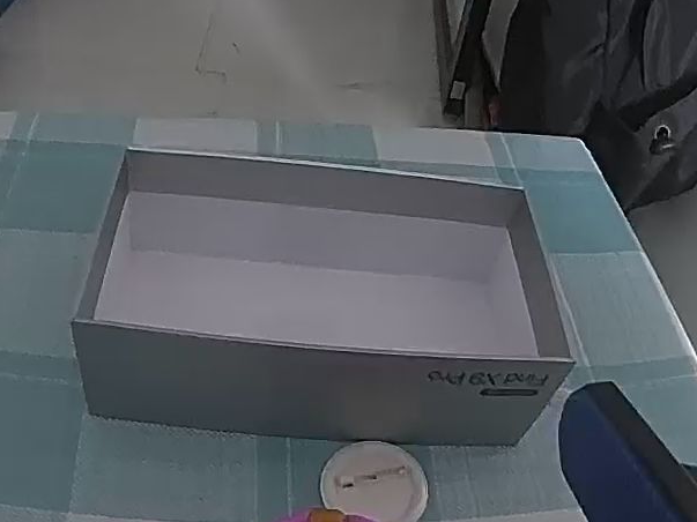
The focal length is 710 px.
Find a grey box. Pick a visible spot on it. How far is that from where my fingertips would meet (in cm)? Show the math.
Where the fingertips would meet: pixel (251, 377), depth: about 13.1 cm
Grey box: pixel (275, 298), depth: about 32.4 cm
Ahead = object depth - fingertip depth = 32.4 - 13.1 = 19.3 cm
Right of the fingertips: about 1.1 cm
Down from the fingertips: about 1.4 cm
Distance = sqrt(ahead^2 + right^2 + down^2) = sqrt(19.3^2 + 1.1^2 + 1.4^2) = 19.4 cm
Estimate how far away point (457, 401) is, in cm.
25.1
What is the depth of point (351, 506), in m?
0.251
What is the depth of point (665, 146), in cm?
48.5
